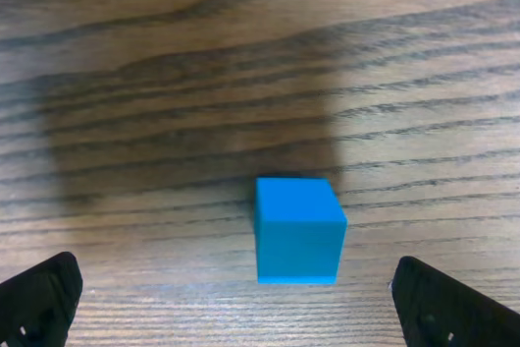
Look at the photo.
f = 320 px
Camera view: the blue cube seen at (300, 224) left or right of the gripper?
Right

